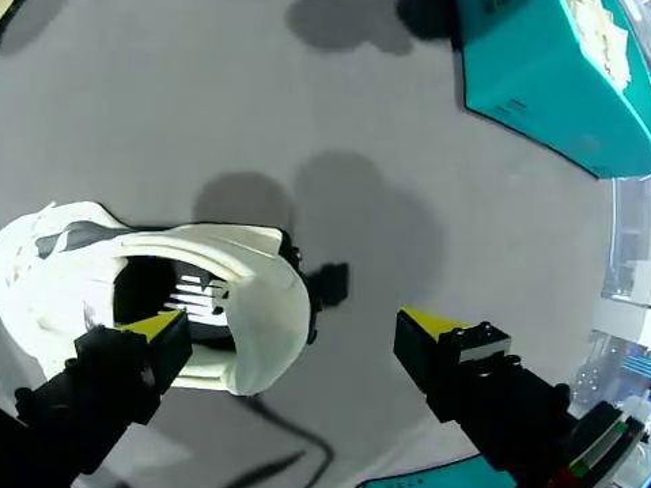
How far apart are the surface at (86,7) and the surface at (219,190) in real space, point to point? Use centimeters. ~28.4 cm
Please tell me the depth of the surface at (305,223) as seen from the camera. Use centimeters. Approximately 21.2 cm.
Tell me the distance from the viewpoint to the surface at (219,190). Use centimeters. That's 19.9 cm.
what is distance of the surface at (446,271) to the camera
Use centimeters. It's roughly 23.6 cm from the lens.
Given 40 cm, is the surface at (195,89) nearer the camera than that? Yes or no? yes
